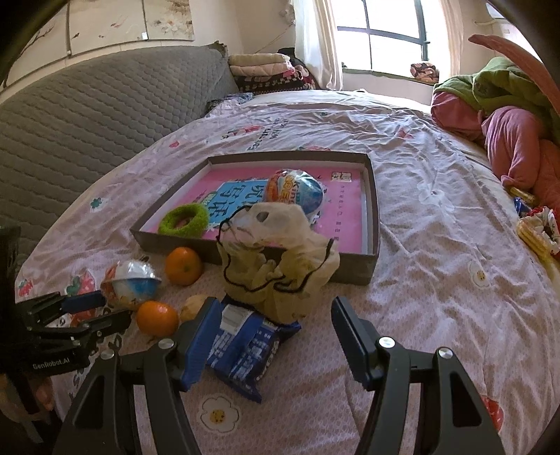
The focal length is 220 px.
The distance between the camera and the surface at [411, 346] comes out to 12.8 cm.
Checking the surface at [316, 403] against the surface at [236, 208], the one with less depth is the surface at [316, 403].
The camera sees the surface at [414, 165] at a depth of 33.1 cm.
